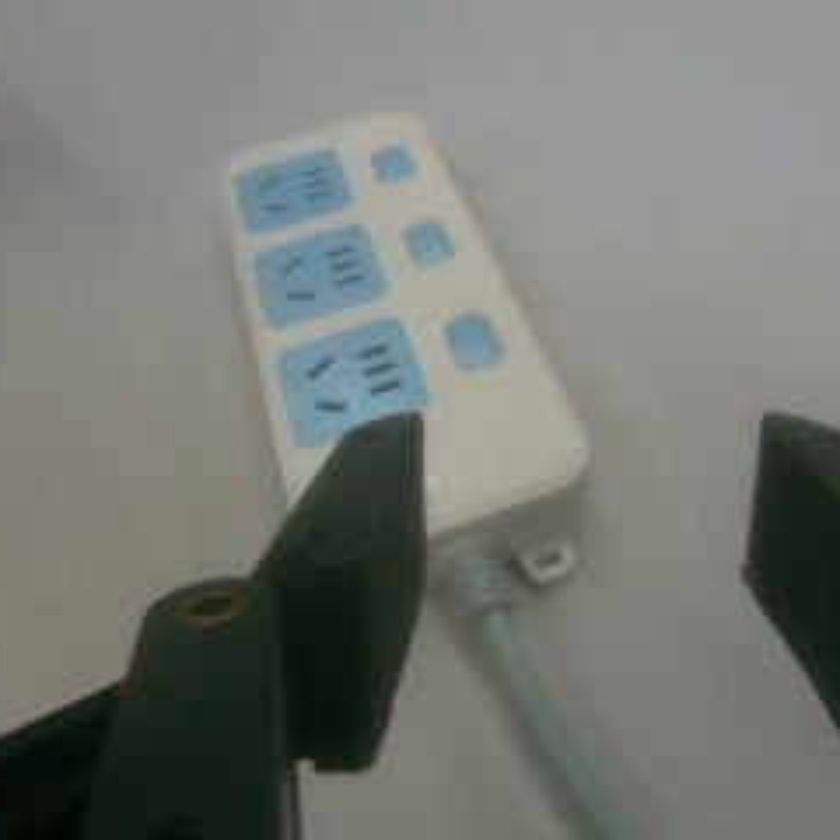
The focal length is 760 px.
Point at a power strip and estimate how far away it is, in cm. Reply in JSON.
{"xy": [383, 309], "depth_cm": 20.9}
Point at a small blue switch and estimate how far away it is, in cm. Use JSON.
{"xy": [470, 334], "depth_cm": 20.1}
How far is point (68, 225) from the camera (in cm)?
28.6
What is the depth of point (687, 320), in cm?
23.9
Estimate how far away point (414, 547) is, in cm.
9.8
